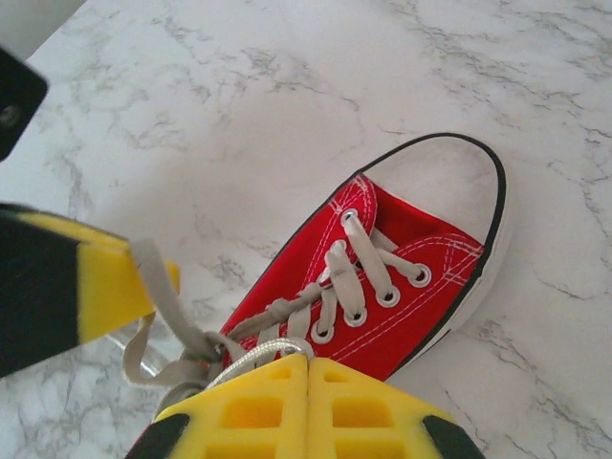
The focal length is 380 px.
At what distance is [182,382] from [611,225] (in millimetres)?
205

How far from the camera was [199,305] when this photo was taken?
0.227 metres

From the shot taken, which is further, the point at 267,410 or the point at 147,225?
the point at 147,225

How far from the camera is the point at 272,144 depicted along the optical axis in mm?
265

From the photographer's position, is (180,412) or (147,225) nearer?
(180,412)

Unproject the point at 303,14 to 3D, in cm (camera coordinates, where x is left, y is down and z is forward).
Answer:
(0.2, -18.5, 31.7)

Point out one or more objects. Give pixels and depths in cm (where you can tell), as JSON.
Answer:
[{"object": "laces", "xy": [260, 352]}, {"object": "sneaker", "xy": [421, 277], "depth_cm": 15.6}, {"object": "table", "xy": [239, 115], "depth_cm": 28.8}]

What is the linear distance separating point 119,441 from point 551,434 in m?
0.212

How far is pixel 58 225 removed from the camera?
0.142m

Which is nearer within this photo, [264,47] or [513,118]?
[513,118]

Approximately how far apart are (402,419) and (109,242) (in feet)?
0.423

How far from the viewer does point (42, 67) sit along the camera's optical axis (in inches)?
16.33

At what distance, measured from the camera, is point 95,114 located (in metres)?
0.346

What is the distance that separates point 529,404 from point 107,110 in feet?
1.249

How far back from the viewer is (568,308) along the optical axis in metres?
0.170

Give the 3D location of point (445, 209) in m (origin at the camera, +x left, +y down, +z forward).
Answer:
(-0.059, -0.010, 0.160)

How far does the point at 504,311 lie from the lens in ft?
0.581

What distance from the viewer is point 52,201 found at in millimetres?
310
